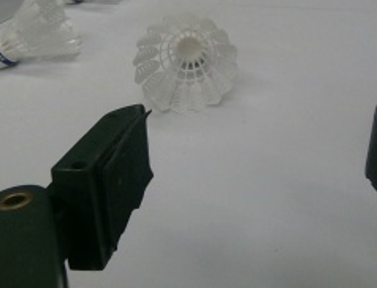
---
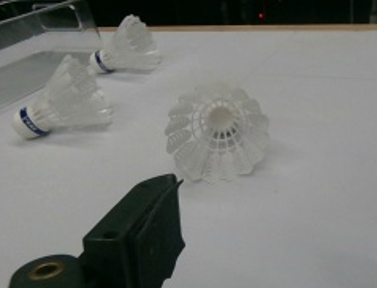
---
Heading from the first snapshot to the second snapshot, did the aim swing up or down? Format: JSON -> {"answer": "up"}
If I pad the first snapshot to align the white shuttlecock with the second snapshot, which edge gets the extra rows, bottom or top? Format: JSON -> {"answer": "top"}
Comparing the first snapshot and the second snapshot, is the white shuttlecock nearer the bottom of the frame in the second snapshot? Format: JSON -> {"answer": "yes"}
